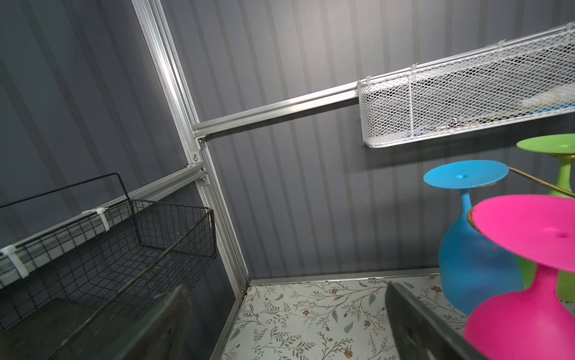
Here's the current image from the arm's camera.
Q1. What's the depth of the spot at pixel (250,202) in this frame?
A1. Around 59.4cm

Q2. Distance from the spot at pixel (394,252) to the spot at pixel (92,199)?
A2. Around 67.3cm

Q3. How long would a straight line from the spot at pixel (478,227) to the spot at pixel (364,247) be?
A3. Around 47.2cm

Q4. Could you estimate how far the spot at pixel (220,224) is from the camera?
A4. Around 59.9cm

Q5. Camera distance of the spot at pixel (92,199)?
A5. Around 31.3cm

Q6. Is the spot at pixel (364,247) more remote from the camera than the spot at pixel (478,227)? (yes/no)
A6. Yes

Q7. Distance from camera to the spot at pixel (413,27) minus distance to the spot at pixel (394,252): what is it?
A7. Around -16.2cm

